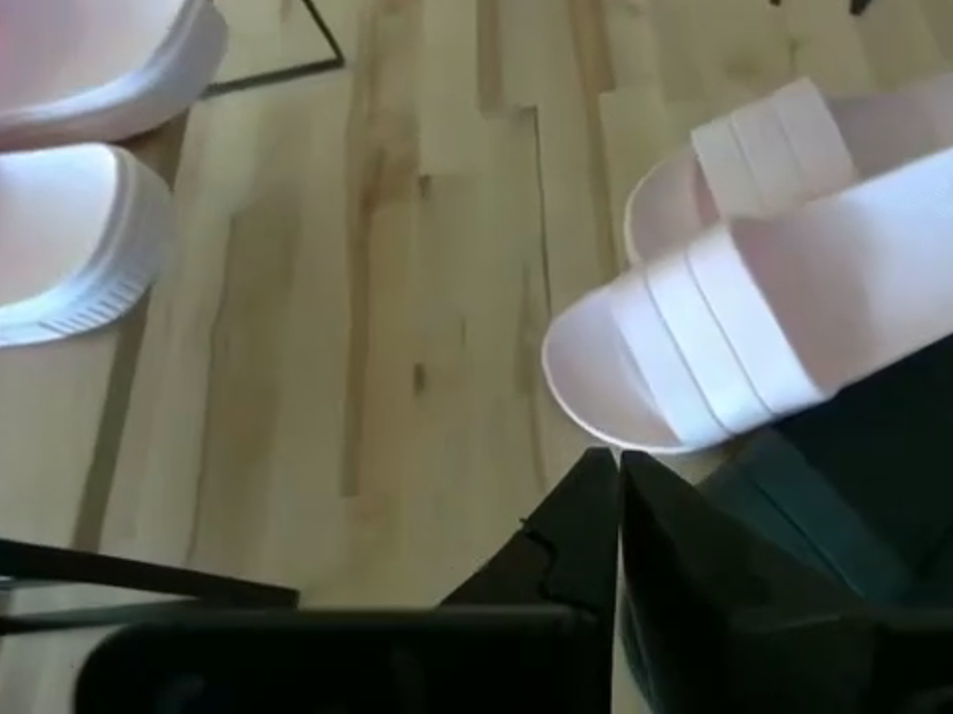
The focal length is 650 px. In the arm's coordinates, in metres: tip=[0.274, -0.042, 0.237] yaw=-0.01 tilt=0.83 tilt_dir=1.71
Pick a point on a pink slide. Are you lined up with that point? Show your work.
Pink slide: pixel (708, 316)
Spot straight below the gripper: (656, 621)
Offset right in the picture ~ 0.034 m
Offset up in the picture ~ 0.121 m
Picture right, in the arm's axes = (cos(yaw), sin(yaw)) = (cos(-0.01), sin(-0.01)) = (1.000, -0.010)
Picture up, in the arm's axes = (-sin(yaw), cos(yaw)) = (0.010, 1.000)
Move = offset right * picture right + offset up * picture up = 0.034 * (1.000, -0.010) + 0.121 * (0.010, 1.000) = (0.035, 0.121) m
Target = tip + move = (0.274, -0.042) + (0.035, 0.121) = (0.309, 0.079) m
Distance to move = sqrt(0.035**2 + 0.121**2) = 0.126 m
Lined up (within 0.02 m)? 0.126 >= 0.02, so no
